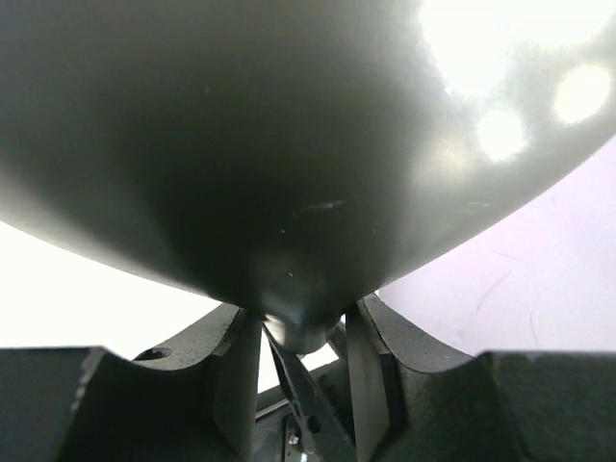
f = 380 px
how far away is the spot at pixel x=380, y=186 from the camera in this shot Depth: 62 mm.
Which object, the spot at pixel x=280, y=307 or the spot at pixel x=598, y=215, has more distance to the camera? The spot at pixel x=598, y=215, by depth.
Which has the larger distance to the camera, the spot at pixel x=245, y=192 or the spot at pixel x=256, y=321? The spot at pixel x=256, y=321 is farther.
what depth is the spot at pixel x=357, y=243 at 73 mm, roughly.
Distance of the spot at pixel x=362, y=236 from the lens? That's 71 mm.
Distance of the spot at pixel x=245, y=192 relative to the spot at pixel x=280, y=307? About 40 mm.
